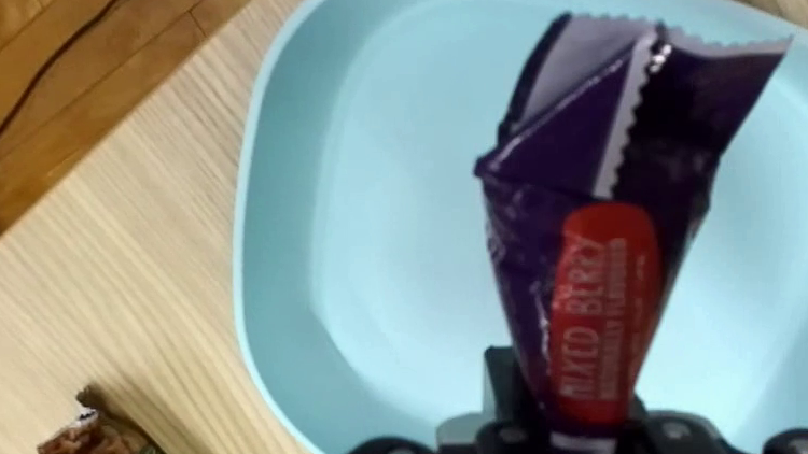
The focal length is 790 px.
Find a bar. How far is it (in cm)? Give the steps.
Pixel: (626, 172)
Endpoints: (485, 210), (674, 282)
Size in pixels = √((674 − 485)² + (282 − 210)²) = 202 px
Physical size ≈ 3.2 cm
Distance = focal length × physical size ÷ size in pixels = 790 × 3.2 ÷ 202 = 12.5 cm
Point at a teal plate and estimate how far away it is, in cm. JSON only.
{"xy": [400, 216], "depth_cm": 26.0}
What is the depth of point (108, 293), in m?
0.321
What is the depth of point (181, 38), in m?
1.070
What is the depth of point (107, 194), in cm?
29.6
